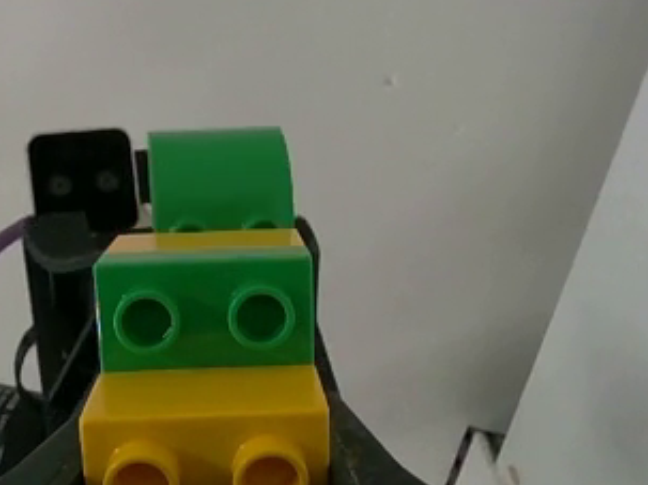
nearer the camera, pixel column 437, row 178 or pixel column 629, row 184:
Pixel column 629, row 184
nearer the camera, pixel column 148, row 122 or pixel column 88, row 257:
Pixel column 88, row 257
pixel column 572, row 242 range from camera:
717 millimetres
measured depth of pixel column 283, row 60:
666 millimetres
pixel column 501, row 90 depth from viewpoint:
681 millimetres
direct distance pixel column 501, row 90–pixel column 572, row 242:
140 millimetres
